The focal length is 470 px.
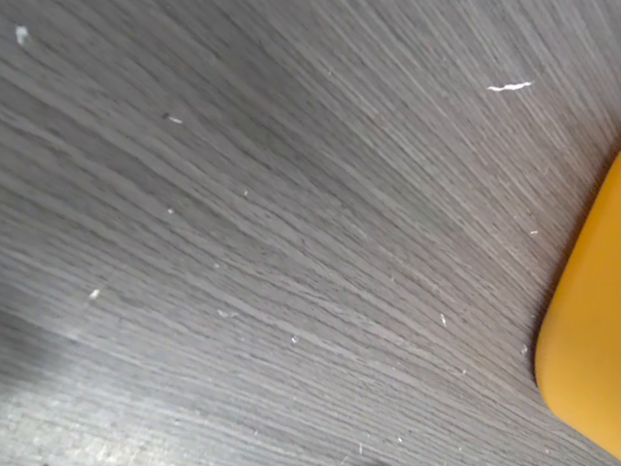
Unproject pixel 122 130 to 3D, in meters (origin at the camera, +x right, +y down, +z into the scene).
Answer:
(-0.046, -0.023, 0.114)

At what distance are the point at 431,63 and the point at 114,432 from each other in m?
0.145

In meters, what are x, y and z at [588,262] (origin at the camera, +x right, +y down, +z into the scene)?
(0.118, 0.013, 0.213)

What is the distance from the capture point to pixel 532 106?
7.63 inches

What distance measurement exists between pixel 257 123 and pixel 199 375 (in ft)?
0.234

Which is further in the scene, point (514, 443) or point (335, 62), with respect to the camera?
point (514, 443)

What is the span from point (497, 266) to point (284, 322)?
0.101 meters

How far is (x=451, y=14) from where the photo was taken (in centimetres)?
16.3

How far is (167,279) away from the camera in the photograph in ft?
0.416

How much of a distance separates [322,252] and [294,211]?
0.67 inches

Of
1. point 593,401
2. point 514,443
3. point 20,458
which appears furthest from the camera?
point 514,443

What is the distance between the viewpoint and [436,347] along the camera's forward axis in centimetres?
19.3

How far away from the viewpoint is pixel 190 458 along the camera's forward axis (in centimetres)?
14.1

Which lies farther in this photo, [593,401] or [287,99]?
[593,401]

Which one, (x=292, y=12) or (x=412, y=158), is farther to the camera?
(x=412, y=158)

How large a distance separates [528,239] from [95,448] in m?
0.182

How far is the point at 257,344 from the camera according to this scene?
0.146 metres

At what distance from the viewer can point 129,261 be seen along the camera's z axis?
0.395 ft

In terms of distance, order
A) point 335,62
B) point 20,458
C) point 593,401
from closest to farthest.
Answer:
point 20,458 < point 335,62 < point 593,401

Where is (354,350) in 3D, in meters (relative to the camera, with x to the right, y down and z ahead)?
(0.015, 0.040, 0.169)

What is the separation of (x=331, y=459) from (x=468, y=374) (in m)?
0.072

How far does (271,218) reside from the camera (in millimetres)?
141

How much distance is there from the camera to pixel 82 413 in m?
0.121
